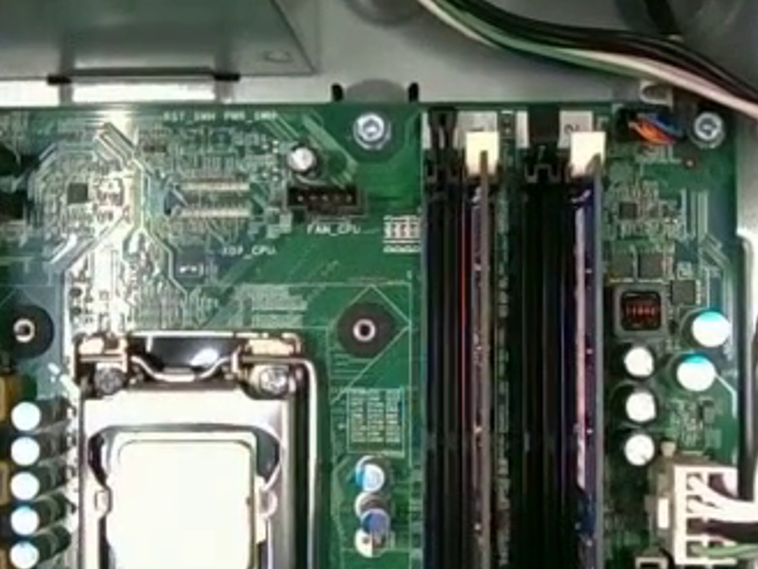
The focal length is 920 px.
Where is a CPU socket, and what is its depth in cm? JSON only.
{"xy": [188, 503], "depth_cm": 19.4}
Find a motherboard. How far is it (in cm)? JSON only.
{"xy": [162, 216], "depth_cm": 20.1}
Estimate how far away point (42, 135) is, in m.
0.202
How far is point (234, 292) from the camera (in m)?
0.201
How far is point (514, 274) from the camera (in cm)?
19.3
